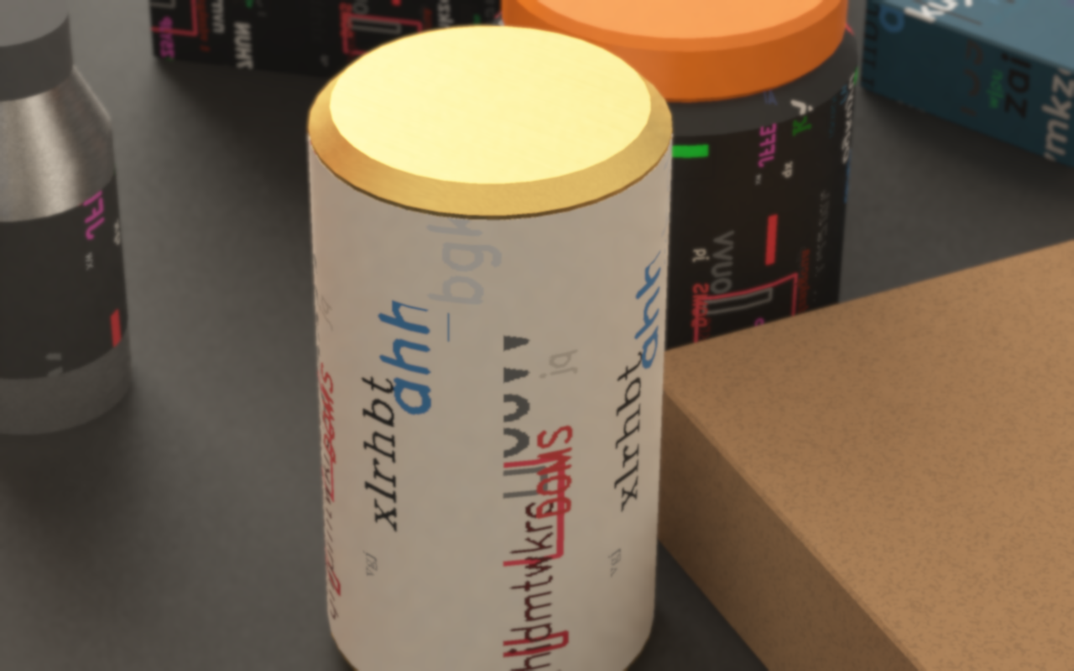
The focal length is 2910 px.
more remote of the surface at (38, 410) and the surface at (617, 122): the surface at (38, 410)
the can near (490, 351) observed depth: 51.7 centimetres
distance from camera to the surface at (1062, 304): 62.2 centimetres
